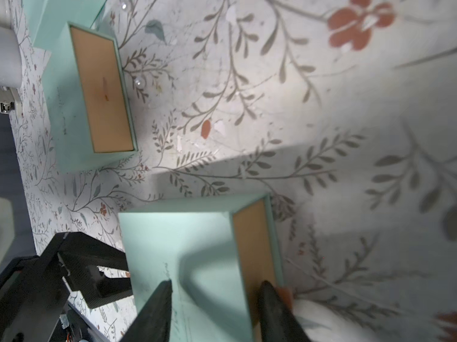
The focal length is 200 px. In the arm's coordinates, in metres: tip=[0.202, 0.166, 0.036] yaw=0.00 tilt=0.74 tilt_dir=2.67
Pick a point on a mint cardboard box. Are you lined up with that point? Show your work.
Mint cardboard box: at (83, 79)
Where the gripper would land if lowered straight down: (217, 293)
Offset right in the image ≈ -0.119 m
Offset up in the image ≈ 0.106 m
Image right, in the arm's axes = (cos(yaw), sin(yaw)) = (cos(0.00), sin(0.00)) = (1.000, 0.000)
Image up, in the arm's axes = (-sin(yaw), cos(yaw)) = (0.000, 1.000)
Move = offset right * image right + offset up * image up = -0.119 * (1.000, 0.000) + 0.106 * (0.000, 1.000) = (-0.119, 0.106) m
New position = tip + move = (0.202, 0.166) + (-0.119, 0.106) = (0.083, 0.272) m
Distance to move = sqrt((-0.119)^2 + 0.106^2) = 0.159 m
Lined up (within 0.02 m)? 0.159 >= 0.02, so no
